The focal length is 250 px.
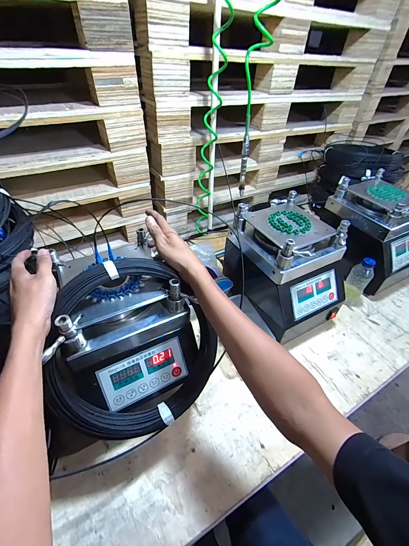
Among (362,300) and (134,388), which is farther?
(362,300)

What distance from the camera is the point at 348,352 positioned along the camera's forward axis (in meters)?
0.690

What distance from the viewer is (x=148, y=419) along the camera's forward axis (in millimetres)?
427

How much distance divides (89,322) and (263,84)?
1043 mm

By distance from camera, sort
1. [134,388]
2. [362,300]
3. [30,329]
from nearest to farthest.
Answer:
[30,329], [134,388], [362,300]

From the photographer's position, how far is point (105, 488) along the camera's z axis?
1.496 feet

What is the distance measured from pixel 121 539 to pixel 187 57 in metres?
1.125

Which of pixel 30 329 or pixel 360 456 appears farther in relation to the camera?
pixel 30 329

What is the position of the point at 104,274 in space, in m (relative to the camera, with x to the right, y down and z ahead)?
(-0.158, 0.003, 0.400)

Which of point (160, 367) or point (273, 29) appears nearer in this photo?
point (160, 367)

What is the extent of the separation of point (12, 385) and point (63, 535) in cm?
33.0

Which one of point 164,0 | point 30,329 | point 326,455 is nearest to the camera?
point 326,455

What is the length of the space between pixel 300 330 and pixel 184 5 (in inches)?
36.83

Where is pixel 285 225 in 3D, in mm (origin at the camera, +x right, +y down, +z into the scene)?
(199, -115, 614)

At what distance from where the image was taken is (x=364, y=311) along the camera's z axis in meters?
0.795

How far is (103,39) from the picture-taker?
2.085ft

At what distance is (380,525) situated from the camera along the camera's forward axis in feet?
0.711

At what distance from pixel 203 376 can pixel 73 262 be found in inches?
16.78

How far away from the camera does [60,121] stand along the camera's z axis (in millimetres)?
688

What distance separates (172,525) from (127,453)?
0.138 meters

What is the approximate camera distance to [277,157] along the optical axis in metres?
1.133

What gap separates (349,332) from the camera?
732 mm

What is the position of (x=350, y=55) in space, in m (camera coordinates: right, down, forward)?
(0.602, -0.897, 1.038)
